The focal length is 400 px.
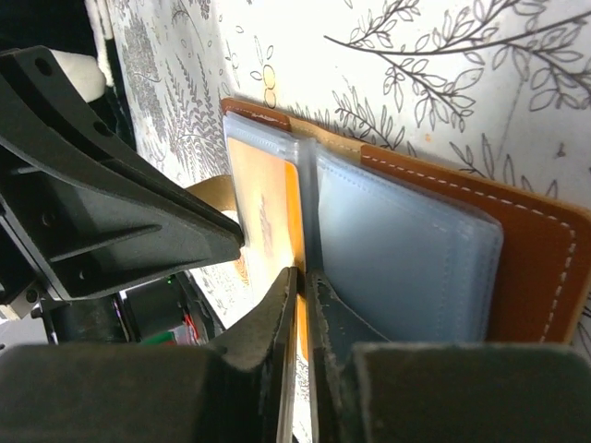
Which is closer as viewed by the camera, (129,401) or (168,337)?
(129,401)

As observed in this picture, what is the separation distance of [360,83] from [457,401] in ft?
0.300

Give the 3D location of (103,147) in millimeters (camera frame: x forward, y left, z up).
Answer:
(173, 82, 32)

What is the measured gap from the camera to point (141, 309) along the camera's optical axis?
45.3 centimetres

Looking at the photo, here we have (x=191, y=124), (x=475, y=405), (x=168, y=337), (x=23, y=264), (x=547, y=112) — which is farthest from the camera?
(x=168, y=337)

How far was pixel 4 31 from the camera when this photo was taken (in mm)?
376

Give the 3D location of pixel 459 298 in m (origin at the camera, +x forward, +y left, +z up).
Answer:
(0.088, -0.037, -0.017)

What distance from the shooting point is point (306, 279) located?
13.5 centimetres

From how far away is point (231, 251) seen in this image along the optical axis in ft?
0.580

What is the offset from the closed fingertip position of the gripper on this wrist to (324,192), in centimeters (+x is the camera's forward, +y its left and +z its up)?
(-2.1, -0.7, 2.9)

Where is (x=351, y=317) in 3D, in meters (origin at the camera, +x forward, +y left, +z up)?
(0.093, -0.013, -0.023)

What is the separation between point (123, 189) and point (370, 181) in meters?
0.106

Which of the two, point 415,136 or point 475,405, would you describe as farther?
point 415,136

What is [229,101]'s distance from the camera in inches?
7.24

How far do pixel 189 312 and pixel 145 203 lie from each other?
1.072 ft

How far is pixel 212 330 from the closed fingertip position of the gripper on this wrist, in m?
0.302

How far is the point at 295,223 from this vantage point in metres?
0.142

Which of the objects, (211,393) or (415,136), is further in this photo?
(415,136)

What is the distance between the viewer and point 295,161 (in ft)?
0.431

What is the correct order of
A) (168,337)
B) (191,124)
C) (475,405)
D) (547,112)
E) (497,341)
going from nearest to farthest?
(475,405), (547,112), (497,341), (191,124), (168,337)

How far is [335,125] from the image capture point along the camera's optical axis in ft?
0.399

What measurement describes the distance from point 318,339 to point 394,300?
0.036 m

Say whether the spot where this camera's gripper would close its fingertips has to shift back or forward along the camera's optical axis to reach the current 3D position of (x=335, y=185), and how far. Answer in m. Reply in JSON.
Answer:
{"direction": "back", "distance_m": 0.028}

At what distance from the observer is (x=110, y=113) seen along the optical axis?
485mm

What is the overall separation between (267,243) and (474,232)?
100 mm

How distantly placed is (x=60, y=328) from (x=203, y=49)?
0.341m

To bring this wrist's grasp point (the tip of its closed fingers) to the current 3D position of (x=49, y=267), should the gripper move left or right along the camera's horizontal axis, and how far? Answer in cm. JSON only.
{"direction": "left", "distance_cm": 10.7}
